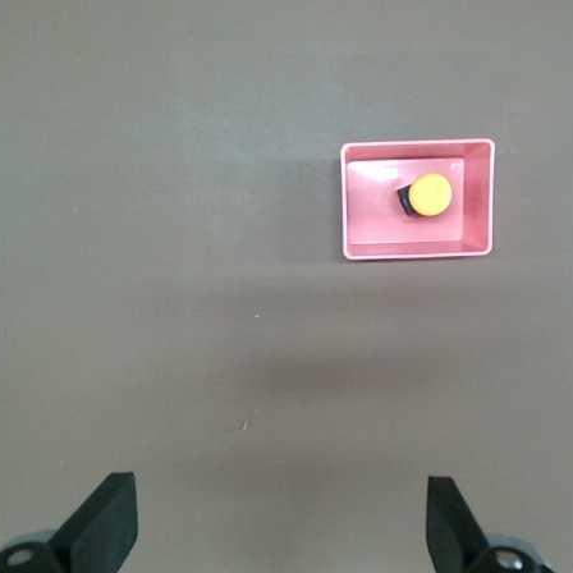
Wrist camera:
> If the image were flipped top to bottom before planning, on which side, right or left, would the yellow button located at <431, 191> appear?
right
> If the gripper is at the image centre, which way, left or right, must it move in the image to get away from the yellow button located at <431, 191>?
left
